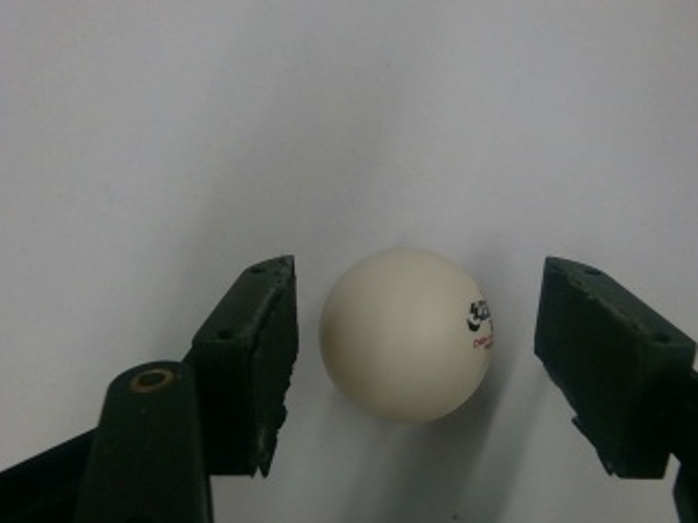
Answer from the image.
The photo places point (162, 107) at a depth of 17.5 centimeters.
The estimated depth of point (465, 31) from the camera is 15.6 centimeters.
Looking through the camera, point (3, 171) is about 18.3 centimeters away.
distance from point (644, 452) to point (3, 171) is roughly 21.7 centimeters
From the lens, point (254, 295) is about 8.4 centimeters away.
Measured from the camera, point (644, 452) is 6.9 centimeters away.
